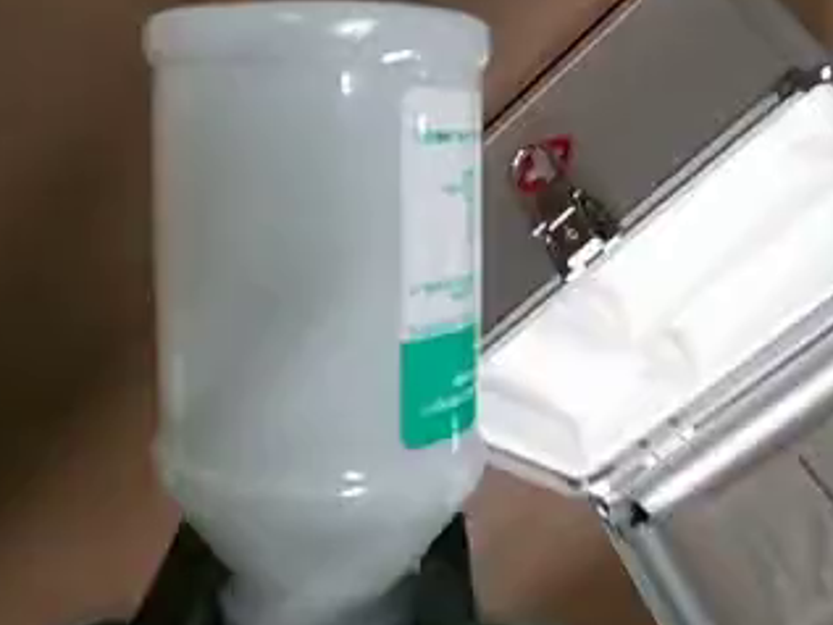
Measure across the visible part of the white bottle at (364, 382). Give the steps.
Actual span ≈ 4.0 cm
Edge pixels: (161, 382), (474, 382)
Span in the image = 474 - 161 = 313 px
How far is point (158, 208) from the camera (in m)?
0.133
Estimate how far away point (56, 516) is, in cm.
65.6
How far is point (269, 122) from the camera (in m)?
0.118
